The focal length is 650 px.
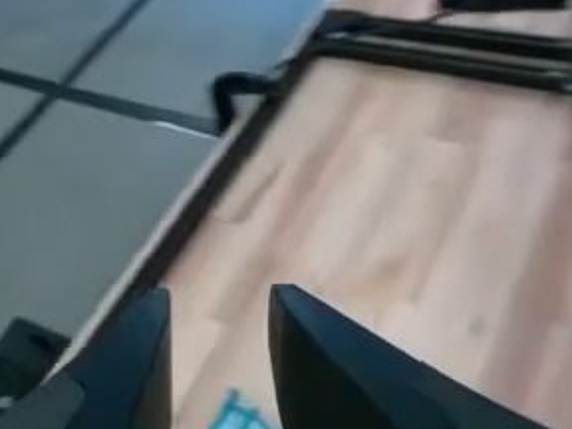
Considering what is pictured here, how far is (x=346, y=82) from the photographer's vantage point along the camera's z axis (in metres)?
0.899

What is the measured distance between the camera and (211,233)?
0.751 metres

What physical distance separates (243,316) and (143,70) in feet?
6.290

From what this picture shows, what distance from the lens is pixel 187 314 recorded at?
0.681 metres

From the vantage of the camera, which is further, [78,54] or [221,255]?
[78,54]

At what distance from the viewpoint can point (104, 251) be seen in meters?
1.850

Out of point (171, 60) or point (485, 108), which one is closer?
point (485, 108)

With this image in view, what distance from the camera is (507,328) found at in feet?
2.107

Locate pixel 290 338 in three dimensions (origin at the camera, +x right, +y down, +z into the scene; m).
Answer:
(0.000, 0.018, 0.095)

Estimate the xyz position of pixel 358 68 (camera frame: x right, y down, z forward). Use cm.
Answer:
(9.4, -20.0, 91.3)

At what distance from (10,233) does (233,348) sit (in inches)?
60.20

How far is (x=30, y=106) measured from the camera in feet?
7.734

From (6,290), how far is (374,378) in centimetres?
191.8

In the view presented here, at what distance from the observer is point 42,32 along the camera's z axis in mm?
2695

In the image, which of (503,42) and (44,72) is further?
(44,72)

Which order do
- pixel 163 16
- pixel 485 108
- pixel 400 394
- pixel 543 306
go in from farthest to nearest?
1. pixel 163 16
2. pixel 485 108
3. pixel 543 306
4. pixel 400 394

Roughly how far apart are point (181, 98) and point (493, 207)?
169.2 cm

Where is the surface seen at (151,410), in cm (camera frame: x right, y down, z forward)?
(-1.6, 2.3, 7.5)

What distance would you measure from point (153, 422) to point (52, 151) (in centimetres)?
225.5

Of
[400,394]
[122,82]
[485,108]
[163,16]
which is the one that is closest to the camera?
[400,394]

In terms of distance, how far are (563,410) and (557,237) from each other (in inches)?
7.27

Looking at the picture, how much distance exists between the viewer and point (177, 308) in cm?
68.7

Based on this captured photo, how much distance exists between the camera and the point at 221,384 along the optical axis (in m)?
0.626
